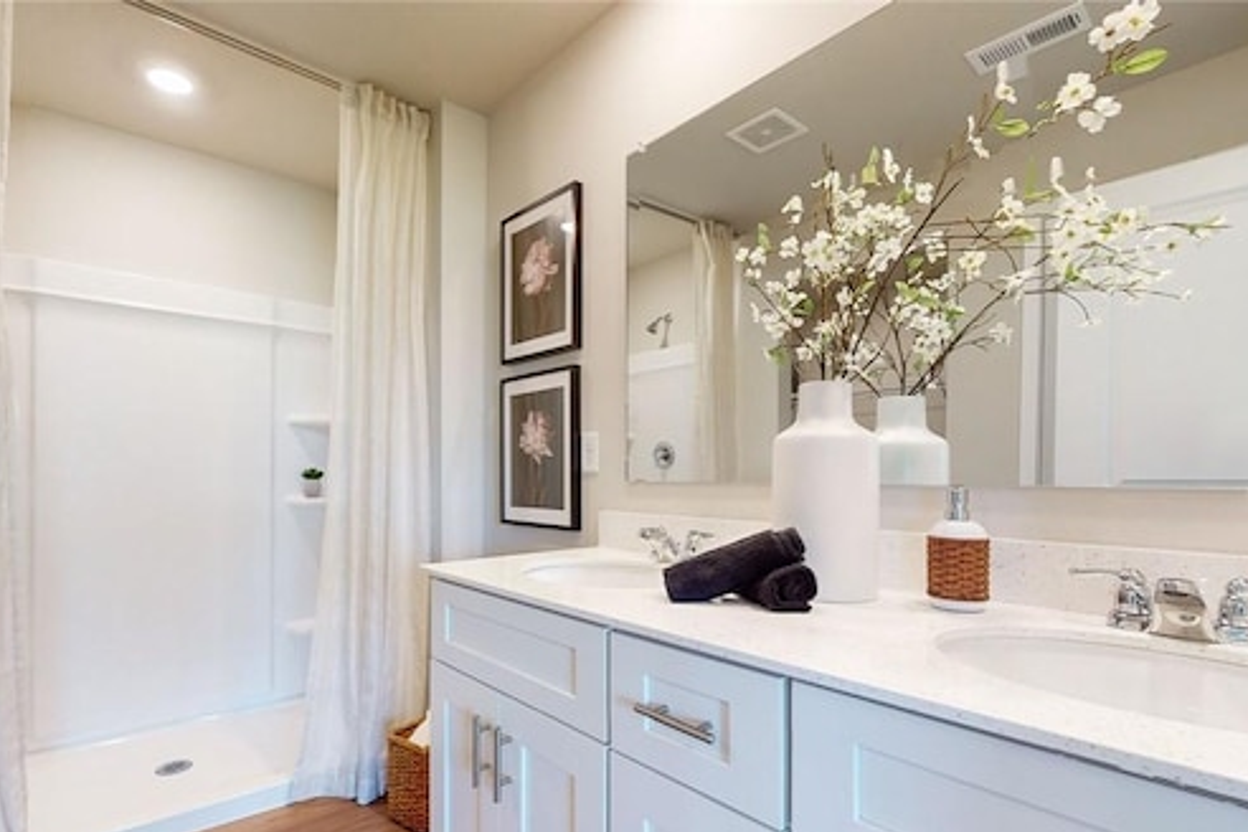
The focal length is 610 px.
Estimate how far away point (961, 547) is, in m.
0.927
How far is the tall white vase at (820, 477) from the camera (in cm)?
100.7
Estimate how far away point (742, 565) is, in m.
0.980
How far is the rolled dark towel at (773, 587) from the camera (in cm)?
93.8
